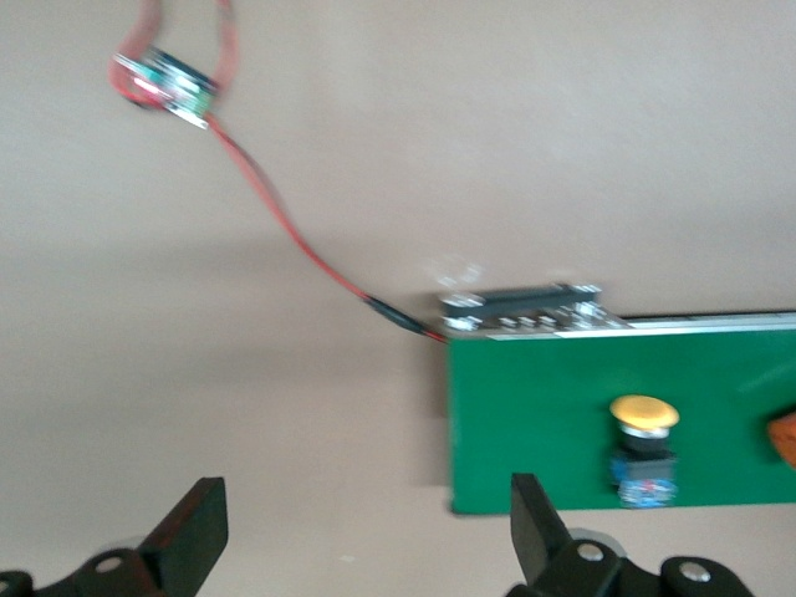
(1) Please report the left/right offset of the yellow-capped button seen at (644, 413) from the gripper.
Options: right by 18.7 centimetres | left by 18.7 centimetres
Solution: right by 18.7 centimetres
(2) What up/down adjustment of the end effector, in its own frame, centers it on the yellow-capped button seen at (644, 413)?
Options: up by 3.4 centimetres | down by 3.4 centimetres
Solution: down by 3.4 centimetres
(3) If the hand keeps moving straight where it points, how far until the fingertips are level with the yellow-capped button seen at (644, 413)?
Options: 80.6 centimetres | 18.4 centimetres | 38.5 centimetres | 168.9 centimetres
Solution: 18.4 centimetres
